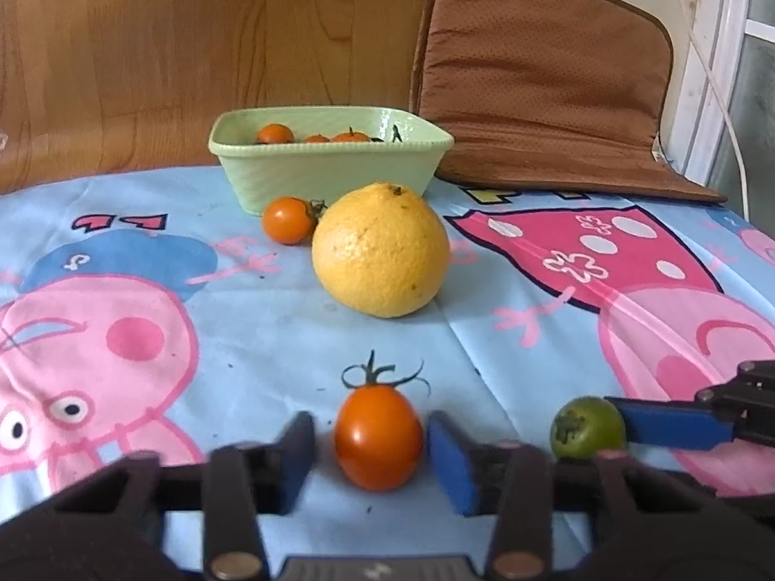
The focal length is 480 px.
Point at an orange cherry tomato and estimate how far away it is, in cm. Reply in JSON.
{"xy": [377, 431], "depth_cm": 14.2}
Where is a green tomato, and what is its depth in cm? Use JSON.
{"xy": [587, 425], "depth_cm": 14.8}
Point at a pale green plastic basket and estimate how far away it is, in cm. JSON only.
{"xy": [302, 170], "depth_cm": 29.0}
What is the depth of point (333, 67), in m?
0.44
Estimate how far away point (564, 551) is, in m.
0.14
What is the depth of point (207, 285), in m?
0.24
